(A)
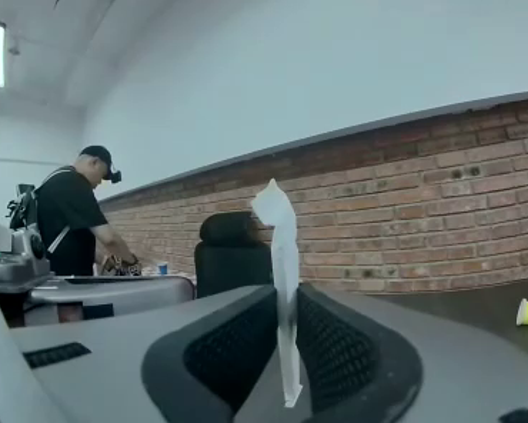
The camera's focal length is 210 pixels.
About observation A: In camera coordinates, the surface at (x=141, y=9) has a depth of 1367 mm.
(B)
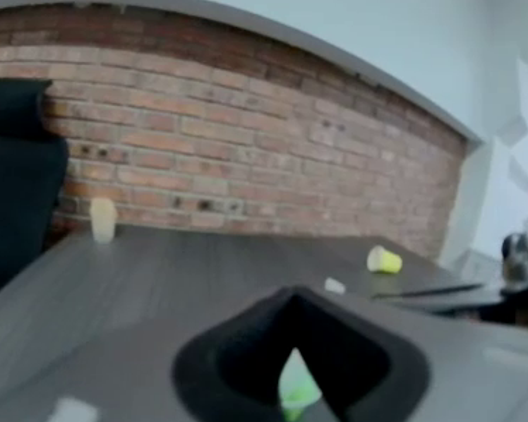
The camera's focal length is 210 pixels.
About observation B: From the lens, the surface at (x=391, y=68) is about 556 mm away.
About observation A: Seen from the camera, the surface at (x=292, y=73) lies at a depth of 769 mm.
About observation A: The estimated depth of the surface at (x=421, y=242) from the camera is 675 mm.
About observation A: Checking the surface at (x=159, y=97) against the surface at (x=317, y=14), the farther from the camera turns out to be the surface at (x=159, y=97).
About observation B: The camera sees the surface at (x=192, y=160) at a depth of 621 mm.
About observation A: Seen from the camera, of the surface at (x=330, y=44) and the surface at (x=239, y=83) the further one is the surface at (x=239, y=83).
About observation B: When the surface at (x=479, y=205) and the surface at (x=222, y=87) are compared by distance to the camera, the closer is the surface at (x=222, y=87).
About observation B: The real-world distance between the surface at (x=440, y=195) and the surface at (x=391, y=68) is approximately 837 mm.
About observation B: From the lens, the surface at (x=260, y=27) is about 479 mm away.
